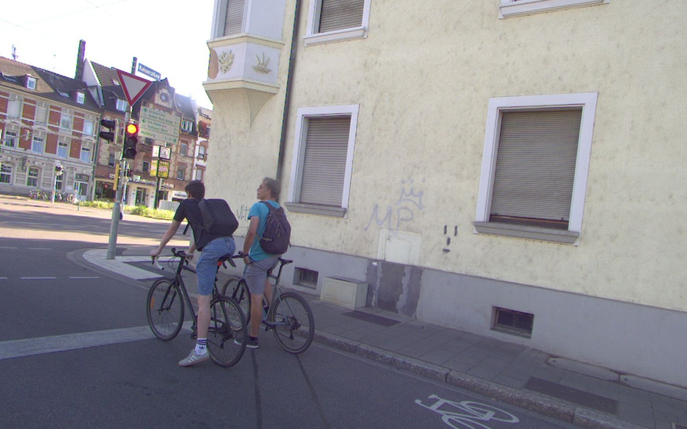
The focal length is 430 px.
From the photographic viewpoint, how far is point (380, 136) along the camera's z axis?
785 cm

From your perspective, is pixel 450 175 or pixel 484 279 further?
pixel 450 175

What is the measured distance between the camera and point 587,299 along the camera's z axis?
5663 mm

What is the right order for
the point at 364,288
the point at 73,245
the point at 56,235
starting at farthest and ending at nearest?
the point at 56,235
the point at 73,245
the point at 364,288

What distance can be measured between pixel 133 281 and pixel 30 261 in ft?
8.13

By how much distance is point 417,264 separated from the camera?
7.25m

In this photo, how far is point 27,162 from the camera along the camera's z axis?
51217 mm

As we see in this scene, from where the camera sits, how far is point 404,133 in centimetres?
757

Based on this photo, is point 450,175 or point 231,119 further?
point 231,119

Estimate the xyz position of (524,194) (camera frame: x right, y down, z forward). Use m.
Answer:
(2.80, -0.30, 6.48)

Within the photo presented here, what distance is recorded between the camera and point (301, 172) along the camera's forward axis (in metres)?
9.03

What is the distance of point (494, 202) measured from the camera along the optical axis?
6.73 m

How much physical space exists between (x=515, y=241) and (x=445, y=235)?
1.13m

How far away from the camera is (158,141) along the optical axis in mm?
11128

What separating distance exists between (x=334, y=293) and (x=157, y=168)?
30.5 meters

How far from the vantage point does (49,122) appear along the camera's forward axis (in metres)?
52.8

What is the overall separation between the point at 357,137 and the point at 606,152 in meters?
4.14

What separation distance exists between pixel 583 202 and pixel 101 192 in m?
64.3

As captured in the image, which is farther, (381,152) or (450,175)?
(381,152)

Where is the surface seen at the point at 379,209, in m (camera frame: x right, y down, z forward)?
(0.67, -0.09, 7.78)

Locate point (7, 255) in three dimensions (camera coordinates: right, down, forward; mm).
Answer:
(-7085, 839, 9604)

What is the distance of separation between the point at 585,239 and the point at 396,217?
3000 mm

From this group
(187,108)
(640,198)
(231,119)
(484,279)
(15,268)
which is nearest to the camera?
(640,198)
